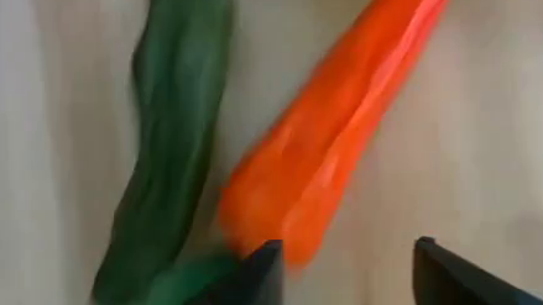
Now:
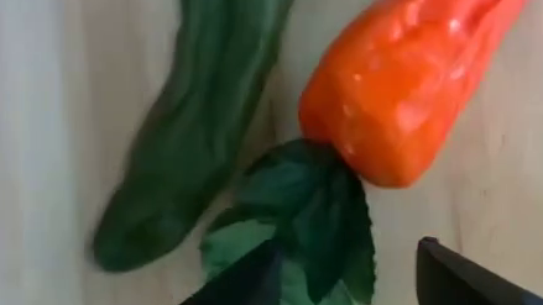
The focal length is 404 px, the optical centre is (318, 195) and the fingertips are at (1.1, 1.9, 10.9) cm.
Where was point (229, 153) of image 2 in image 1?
[184, 223]
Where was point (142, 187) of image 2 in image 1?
[126, 247]
